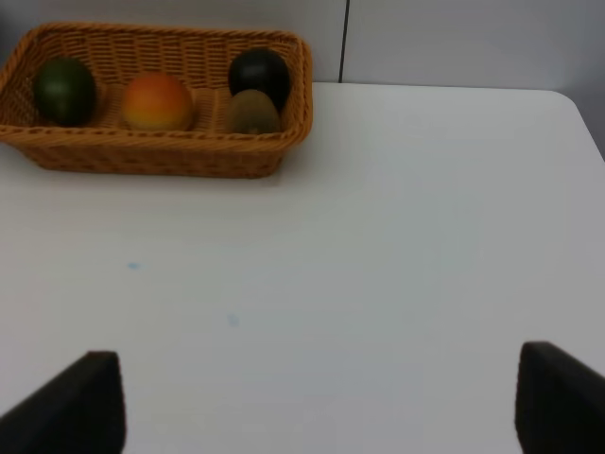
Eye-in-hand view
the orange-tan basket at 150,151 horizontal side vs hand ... Left.
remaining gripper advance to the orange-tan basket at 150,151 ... 35 cm.
